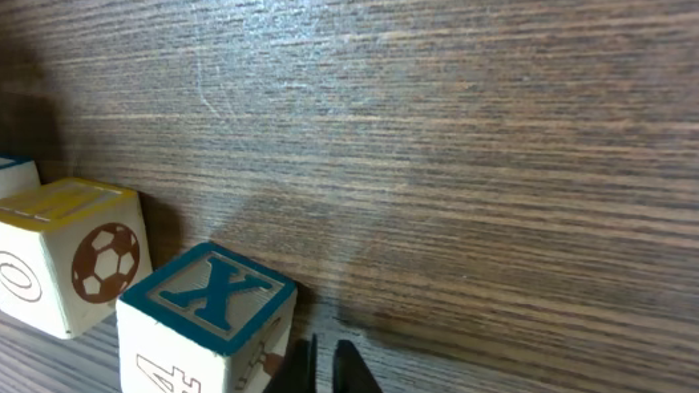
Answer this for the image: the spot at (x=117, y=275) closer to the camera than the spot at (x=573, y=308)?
No
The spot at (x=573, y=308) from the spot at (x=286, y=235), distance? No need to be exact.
Just about 60 mm.
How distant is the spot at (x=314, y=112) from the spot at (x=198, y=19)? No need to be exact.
Just about 33 mm.
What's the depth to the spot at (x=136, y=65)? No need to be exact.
102 mm from the camera.
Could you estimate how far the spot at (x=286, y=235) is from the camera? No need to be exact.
Estimated at 101 mm.
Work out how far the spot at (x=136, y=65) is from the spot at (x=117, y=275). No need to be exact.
Roughly 55 mm in a straight line.
